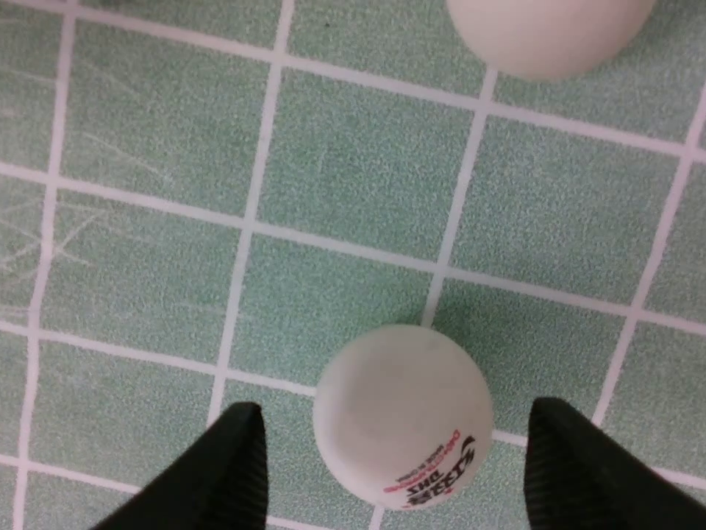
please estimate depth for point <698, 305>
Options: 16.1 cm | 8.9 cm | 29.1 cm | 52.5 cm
16.1 cm
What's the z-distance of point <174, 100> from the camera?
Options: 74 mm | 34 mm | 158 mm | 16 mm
158 mm
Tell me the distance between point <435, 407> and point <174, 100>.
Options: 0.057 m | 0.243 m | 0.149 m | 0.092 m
0.092 m
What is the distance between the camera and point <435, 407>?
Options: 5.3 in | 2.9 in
5.3 in
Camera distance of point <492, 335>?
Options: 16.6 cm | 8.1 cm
16.6 cm
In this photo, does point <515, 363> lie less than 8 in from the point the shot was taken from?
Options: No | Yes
Yes
